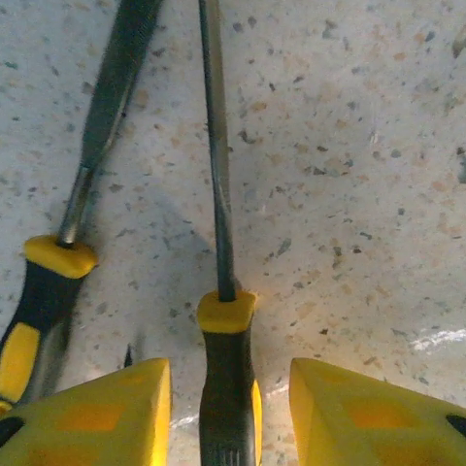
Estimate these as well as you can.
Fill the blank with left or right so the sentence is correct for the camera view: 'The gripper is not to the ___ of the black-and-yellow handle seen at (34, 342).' Left.
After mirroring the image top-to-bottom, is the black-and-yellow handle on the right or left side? Left.
